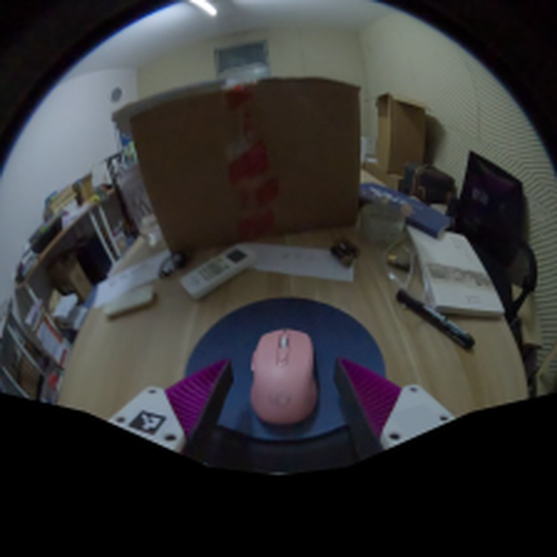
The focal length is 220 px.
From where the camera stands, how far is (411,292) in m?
0.288

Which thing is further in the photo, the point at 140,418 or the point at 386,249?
the point at 386,249

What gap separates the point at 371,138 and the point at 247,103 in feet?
10.956

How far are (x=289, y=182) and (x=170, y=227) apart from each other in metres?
0.245

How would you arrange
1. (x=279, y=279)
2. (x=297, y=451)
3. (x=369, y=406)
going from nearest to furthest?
(x=369, y=406) < (x=297, y=451) < (x=279, y=279)

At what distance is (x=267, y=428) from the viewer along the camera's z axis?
173 mm

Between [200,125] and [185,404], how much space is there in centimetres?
36.7

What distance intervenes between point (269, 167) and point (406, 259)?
0.290 m

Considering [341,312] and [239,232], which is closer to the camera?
[341,312]

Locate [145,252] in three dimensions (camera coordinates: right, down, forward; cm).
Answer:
(-33.9, -6.5, 47.6)

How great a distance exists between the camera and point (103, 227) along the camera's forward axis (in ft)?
5.637

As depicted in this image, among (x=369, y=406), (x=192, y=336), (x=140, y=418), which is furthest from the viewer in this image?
(x=192, y=336)

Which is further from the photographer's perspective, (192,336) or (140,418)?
(192,336)

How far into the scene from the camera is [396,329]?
0.808ft

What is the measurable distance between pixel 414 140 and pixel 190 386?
7.297ft

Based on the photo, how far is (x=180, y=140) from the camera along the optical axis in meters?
0.278

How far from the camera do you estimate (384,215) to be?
0.397 meters

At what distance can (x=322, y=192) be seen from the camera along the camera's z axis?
1.273 feet

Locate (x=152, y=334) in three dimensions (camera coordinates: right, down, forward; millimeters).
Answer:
(-189, 85, 279)

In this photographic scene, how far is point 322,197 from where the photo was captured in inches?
15.54

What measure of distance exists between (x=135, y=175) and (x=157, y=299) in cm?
29.9

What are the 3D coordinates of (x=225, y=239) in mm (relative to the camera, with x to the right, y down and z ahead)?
(-108, -76, 425)

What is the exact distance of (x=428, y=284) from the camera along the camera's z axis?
276mm
